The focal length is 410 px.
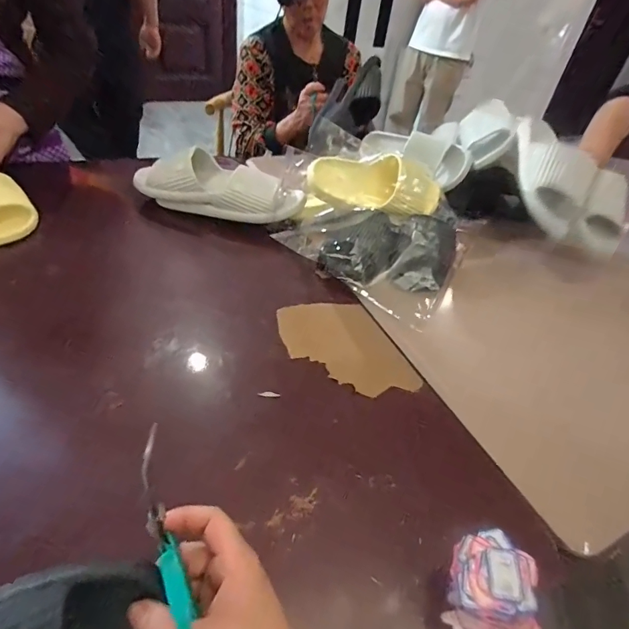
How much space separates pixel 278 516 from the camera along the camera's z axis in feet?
1.210

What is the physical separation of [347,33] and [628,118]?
2.149 metres

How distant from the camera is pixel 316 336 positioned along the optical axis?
0.549 meters

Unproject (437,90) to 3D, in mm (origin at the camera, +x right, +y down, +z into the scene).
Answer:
(700, -1269, 2302)

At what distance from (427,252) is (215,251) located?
383 millimetres

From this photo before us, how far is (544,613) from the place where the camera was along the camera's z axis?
2.960 feet

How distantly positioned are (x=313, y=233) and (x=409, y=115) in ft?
7.102

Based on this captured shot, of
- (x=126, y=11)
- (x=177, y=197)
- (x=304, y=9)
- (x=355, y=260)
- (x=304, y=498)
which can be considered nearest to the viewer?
(x=304, y=498)

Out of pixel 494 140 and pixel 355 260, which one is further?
pixel 494 140

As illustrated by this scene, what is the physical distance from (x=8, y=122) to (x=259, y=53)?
2.175 feet

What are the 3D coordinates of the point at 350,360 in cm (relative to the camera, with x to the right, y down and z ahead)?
(4.7, 5.9, 52.1)

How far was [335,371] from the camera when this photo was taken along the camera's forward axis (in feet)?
1.655

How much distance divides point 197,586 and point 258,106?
1.131m

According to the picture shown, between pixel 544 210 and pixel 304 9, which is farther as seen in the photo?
pixel 304 9

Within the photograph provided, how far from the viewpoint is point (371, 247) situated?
2.119 feet

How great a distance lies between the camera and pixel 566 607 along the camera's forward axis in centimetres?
87.5

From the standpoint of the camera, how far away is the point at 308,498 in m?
0.386

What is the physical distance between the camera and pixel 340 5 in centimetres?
226.9

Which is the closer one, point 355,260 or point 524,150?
point 355,260

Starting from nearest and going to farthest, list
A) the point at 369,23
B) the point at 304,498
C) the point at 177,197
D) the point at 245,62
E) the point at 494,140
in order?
the point at 304,498
the point at 177,197
the point at 494,140
the point at 245,62
the point at 369,23

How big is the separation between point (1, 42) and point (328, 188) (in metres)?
0.580

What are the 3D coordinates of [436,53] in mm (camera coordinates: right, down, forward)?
(651, -1393, 2164)

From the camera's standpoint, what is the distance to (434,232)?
67.0 centimetres
